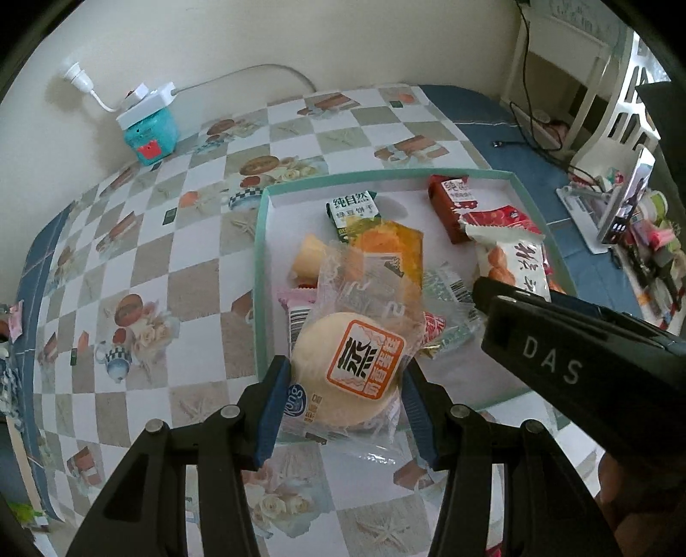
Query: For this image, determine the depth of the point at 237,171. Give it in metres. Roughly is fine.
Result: Its depth is about 0.30 metres.
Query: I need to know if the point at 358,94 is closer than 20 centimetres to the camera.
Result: No.
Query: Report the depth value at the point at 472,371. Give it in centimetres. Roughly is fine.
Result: Around 19 centimetres.
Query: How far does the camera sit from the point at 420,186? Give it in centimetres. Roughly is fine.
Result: That's 26 centimetres.
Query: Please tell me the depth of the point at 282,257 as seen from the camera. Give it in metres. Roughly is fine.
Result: It's 0.24 metres away.
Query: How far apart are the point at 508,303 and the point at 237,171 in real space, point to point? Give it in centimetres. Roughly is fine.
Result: Around 34 centimetres, point to point.
